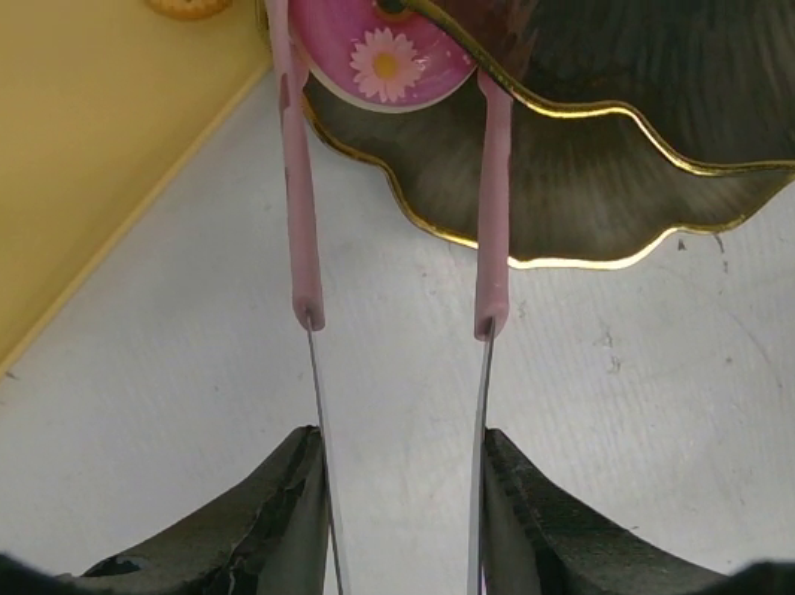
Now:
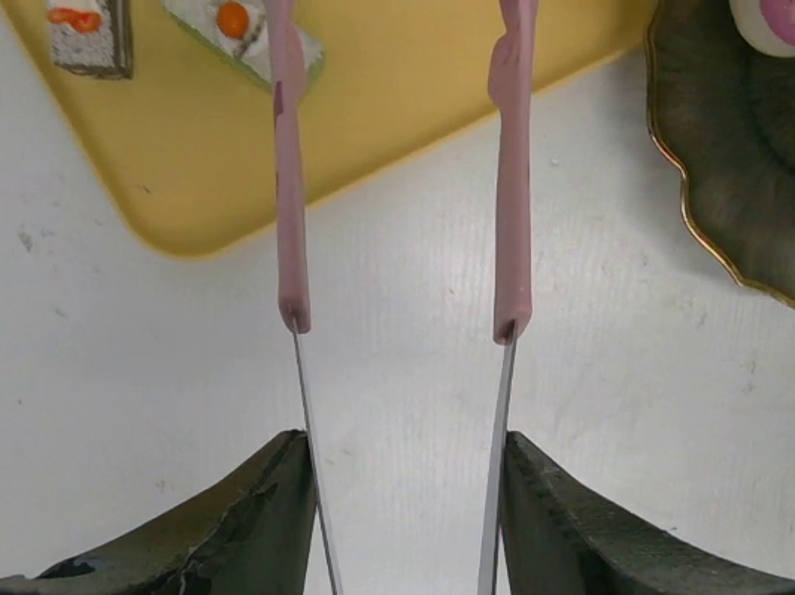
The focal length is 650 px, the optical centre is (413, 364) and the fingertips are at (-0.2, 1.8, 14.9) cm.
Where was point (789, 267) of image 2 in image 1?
[581, 222]
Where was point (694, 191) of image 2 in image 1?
[411, 186]
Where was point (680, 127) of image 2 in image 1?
[357, 125]
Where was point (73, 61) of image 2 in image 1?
out of view
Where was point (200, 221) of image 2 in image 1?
out of view
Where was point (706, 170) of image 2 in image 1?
[421, 157]
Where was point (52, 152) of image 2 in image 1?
out of view
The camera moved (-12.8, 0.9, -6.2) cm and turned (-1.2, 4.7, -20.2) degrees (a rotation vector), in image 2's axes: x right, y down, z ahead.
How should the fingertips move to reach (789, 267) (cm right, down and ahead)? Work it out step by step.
Same point in image 1: (581, 222)
Lens distortion: small
With the camera's turn undone = (581, 222) rotated by (1.2, -4.7, 20.2) degrees = (567, 268)
Parallax in x = 567 − 789 = -222 px
Pixels from centre = 567 − 413 = 154 px
Depth = (focal length × move right − pixels from centre × move ahead) / parallax = (650 × (-12.8) − 154 × (-6.2)) / (-222) = (-8320 − (-954.8)) / (-222) = -7365.2 / (-222) = 33.2 cm
Right of the camera ≈ 19.5 cm
Down from the camera ≈ -5.0 cm
From the fingertips = (right, down, depth) − fingertips = (19.5, -5.0, 33.2) − (-0.2, 1.8, 14.9) = (19.7, -6.8, 18.3) cm
Is that point where the fingertips would close? no
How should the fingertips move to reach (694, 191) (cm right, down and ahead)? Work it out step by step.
Same point in image 1: (411, 186)
Lens distortion: small
With the camera's turn undone = (411, 186) rotated by (1.2, -4.7, 20.2) degrees = (423, 173)
Parallax in x = 423 − 694 = -271 px
Pixels from centre = 423 − 413 = 10 px
Depth = (focal length × move right − pixels from centre × move ahead) / parallax = (650 × (-12.8) − 10 × (-6.2)) / (-271) = (-8320 − (-62)) / (-271) = -8258 / (-271) = 30.5 cm
Right of the camera = (x − centre x) × depth / focal length = (694 − 413) × 30.5 / 650 = 13.2 cm
Down from the camera = (y − centre y) × depth / focal length = (191 − 364) × 30.5 / 650 = -8.1 cm
From the fingertips = (right, down, depth) − fingertips = (13.2, -8.1, 30.5) − (-0.2, 1.8, 14.9) = (13.4, -9.9, 15.6) cm
Is that point where the fingertips would close? no
